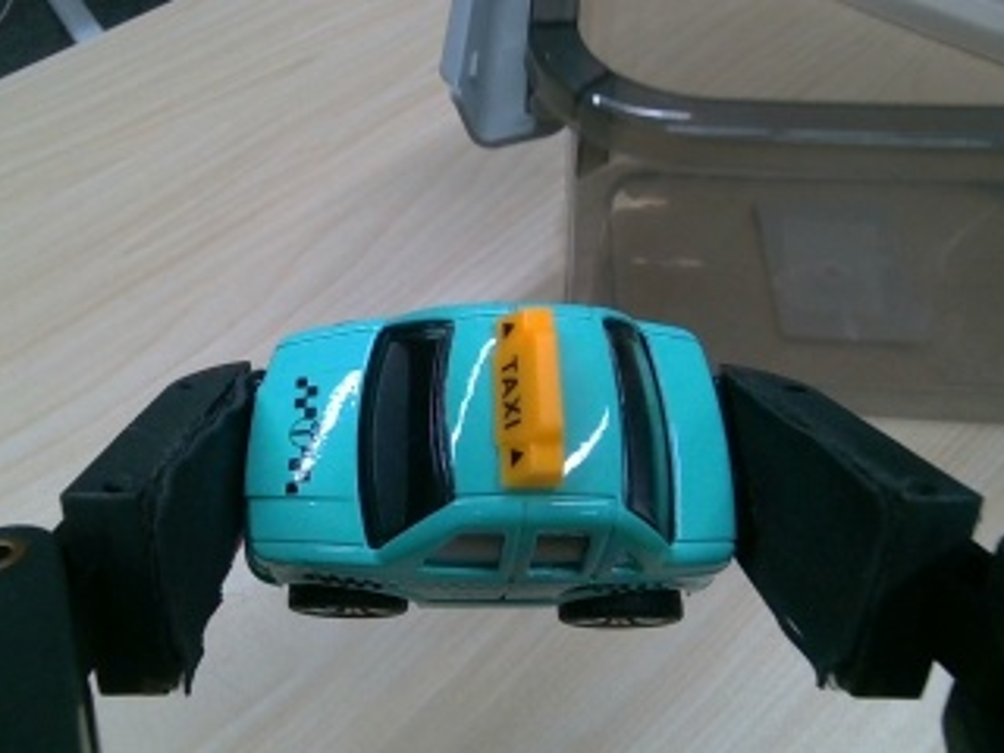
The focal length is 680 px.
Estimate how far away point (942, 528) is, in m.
0.062
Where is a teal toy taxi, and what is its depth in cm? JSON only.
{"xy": [487, 465], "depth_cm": 6.6}
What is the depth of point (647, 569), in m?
0.072
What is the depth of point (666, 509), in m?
0.071
